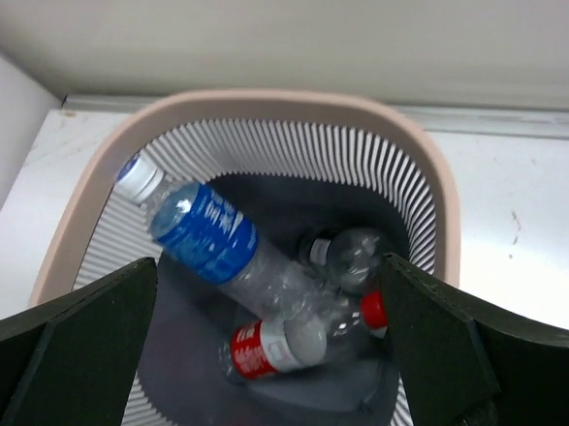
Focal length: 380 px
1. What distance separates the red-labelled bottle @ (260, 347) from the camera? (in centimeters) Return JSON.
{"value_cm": 39.7}
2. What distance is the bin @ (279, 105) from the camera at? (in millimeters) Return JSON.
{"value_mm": 261}
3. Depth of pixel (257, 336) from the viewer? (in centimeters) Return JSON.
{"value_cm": 40.5}
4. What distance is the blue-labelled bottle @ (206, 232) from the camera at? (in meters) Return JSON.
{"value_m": 0.289}
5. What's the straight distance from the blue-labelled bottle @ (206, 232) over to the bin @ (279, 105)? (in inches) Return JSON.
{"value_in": 4.3}
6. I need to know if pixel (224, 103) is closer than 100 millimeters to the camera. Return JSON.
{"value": false}
